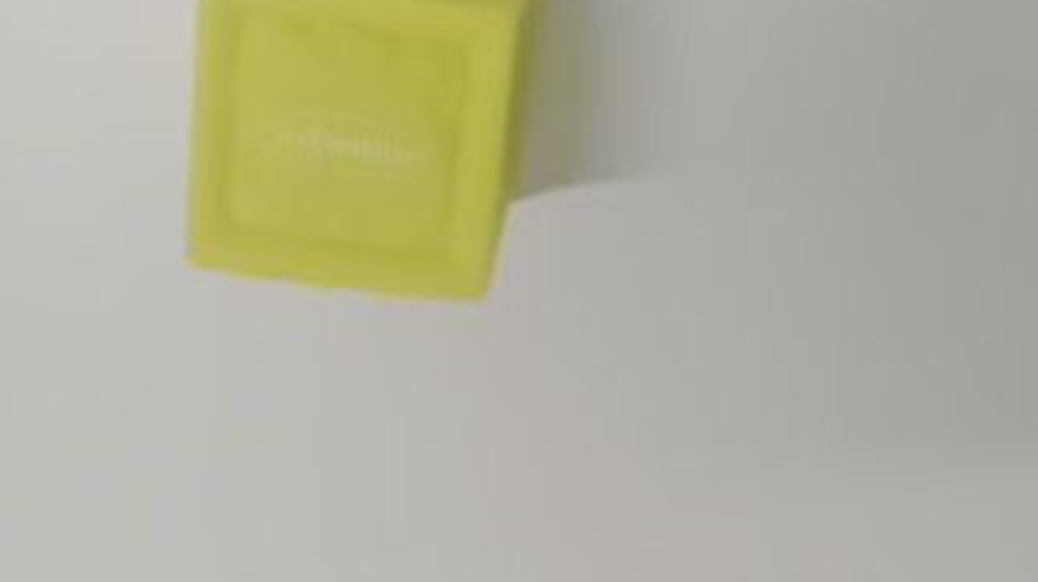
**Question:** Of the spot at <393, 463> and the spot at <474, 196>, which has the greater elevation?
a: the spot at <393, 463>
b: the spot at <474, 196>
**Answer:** b

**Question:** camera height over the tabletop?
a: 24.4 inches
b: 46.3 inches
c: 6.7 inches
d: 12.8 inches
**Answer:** d

